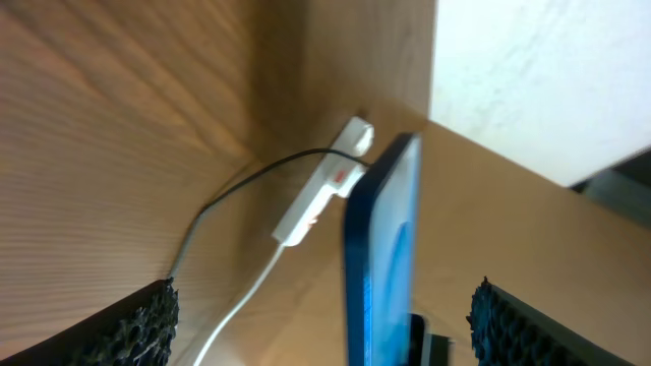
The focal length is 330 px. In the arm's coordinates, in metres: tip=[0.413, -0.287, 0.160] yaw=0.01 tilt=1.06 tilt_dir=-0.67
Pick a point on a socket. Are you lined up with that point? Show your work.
Socket: at (312, 201)
Where the gripper would land if lowered vertically: (24, 68)
Error right in the image ~ 0.143 m
Error up in the image ~ -0.305 m
Image right, in the arm's axes = (cos(yaw), sin(yaw)) = (cos(0.01), sin(0.01)) = (1.000, 0.010)
Image up, in the arm's axes = (-sin(yaw), cos(yaw)) = (-0.010, 1.000)
Move = error right * image right + error up * image up = 0.143 * (1.000, 0.010) + (-0.305) * (-0.010, 1.000) = (0.146, -0.304) m
Target = tip + move = (0.413, -0.287) + (0.146, -0.304) = (0.559, -0.591) m
Length of the move = sqrt(0.146**2 + (-0.304)**2) = 0.337 m
Lined up (within 0.02 m)? 0.337 >= 0.02, so no
